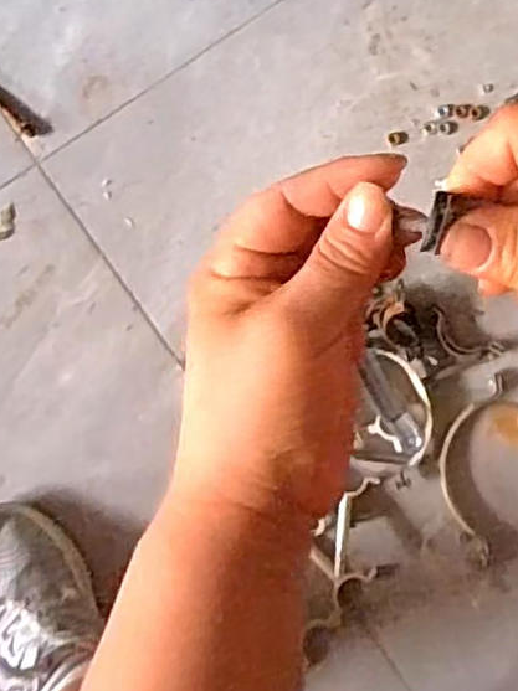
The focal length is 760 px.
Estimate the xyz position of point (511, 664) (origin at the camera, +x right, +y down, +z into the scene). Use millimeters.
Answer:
(222, 271, 712)

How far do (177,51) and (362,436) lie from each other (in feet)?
1.37

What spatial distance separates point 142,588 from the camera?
0.808 feet

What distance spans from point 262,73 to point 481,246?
576 millimetres

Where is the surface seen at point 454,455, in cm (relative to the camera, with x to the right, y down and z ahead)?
(18.0, 9.8, 71.6)

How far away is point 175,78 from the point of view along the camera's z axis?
29.27 inches

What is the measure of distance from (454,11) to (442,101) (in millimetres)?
100

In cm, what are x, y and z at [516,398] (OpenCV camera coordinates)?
(24.1, 4.8, 71.5)

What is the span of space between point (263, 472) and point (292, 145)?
0.56 metres

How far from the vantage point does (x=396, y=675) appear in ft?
2.35

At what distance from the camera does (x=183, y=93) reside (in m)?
0.75

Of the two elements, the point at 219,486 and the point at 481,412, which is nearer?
the point at 219,486

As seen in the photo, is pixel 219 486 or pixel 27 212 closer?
pixel 219 486

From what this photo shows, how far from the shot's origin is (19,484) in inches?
28.86

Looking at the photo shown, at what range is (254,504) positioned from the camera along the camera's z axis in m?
0.24

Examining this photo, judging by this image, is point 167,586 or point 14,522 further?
point 14,522

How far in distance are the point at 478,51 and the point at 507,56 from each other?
0.100 feet

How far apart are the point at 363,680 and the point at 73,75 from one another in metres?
0.62

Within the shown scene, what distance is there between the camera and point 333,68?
743 millimetres

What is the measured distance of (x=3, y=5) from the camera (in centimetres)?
77.1

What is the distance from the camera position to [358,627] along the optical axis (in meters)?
0.71
